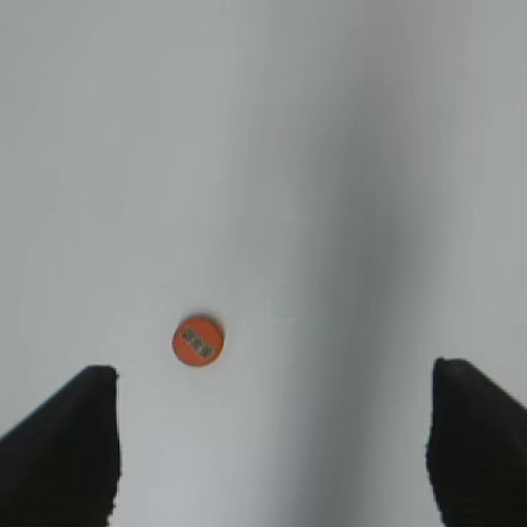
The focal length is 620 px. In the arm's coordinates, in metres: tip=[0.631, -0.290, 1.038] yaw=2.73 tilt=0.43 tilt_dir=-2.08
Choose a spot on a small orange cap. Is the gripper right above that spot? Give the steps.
Small orange cap: at (198, 339)
Spot straight below the gripper: (251, 325)
Error right in the picture: about -0.031 m
Error up in the picture: about -0.007 m
Picture right, in the arm's axes = (cos(yaw), sin(yaw)) = (cos(2.73), sin(2.73)) = (-0.916, 0.400)
Picture up, in the arm's axes = (-sin(yaw), cos(yaw)) = (-0.400, -0.916)
Move = error right * picture right + error up * picture up = -0.031 * (-0.916, 0.400) + (-0.007) * (-0.400, -0.916) = (0.031, -0.006) m
New position = tip + move = (0.631, -0.290) + (0.031, -0.006) = (0.662, -0.296) m
Distance to move = sqrt(0.031^2 + (-0.006)^2) = 0.032 m
Lined up (within 0.02 m)? 0.032 >= 0.02, so no
